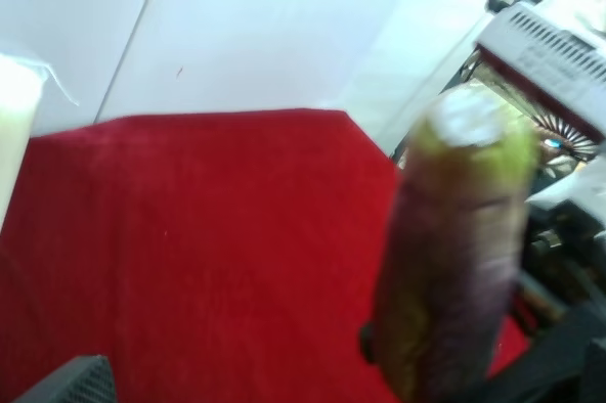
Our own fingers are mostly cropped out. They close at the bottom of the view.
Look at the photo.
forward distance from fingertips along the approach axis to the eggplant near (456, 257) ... 42 mm
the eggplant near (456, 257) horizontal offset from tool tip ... right by 28 mm
